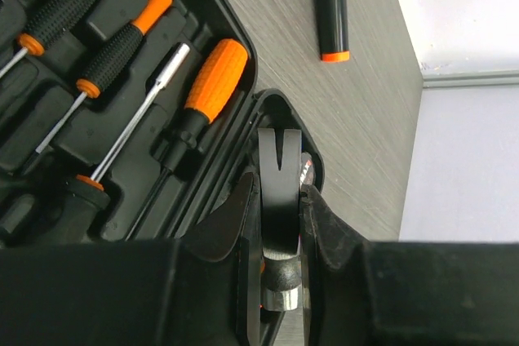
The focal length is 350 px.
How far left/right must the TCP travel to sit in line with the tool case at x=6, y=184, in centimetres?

12.7 cm to the left

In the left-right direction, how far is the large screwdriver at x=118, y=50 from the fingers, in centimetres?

8.9 cm to the left

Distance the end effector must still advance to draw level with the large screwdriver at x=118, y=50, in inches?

3.2 in

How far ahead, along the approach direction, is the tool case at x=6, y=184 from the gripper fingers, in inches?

0.4 in

